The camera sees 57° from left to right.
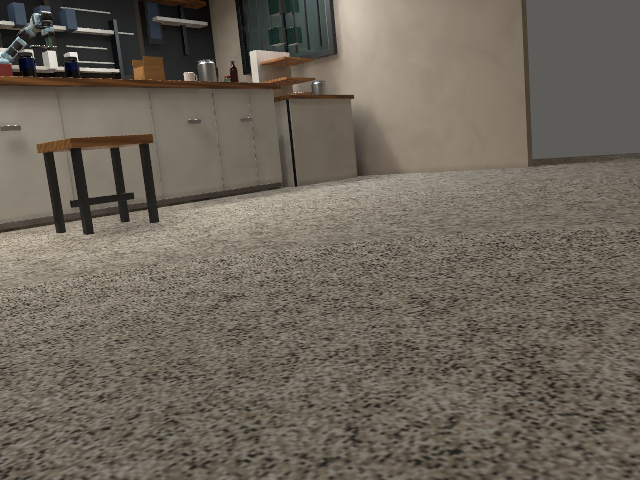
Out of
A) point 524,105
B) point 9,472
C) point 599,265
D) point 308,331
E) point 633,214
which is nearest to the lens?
point 9,472

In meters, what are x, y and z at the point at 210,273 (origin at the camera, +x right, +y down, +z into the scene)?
(-0.318, 0.097, 1.718)

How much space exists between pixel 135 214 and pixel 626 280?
11.411ft

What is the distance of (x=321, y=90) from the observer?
591.5 centimetres

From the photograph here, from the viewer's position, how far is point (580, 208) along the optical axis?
7.593 ft

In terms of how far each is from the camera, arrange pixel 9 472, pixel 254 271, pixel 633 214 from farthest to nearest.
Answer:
pixel 633 214, pixel 254 271, pixel 9 472

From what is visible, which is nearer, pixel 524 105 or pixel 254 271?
pixel 254 271

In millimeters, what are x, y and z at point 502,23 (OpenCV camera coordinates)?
(1563, -1854, 5060)

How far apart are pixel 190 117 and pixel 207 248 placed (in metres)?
2.767

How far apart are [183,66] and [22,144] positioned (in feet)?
12.367

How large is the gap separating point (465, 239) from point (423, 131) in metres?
4.058

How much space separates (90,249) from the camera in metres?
2.499

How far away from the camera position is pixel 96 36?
20.625 ft

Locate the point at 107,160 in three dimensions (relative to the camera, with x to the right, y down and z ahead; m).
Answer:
(-1.510, -0.565, 4.197)

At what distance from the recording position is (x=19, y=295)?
5.464 feet

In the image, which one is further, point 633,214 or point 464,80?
point 464,80

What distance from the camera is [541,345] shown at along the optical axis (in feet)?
2.946

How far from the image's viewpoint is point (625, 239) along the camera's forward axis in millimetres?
1632

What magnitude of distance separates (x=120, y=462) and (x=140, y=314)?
684 millimetres

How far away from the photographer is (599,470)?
0.561 metres

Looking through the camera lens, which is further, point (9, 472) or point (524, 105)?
point (524, 105)

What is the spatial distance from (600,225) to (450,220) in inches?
22.95

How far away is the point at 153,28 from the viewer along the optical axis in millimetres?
6798
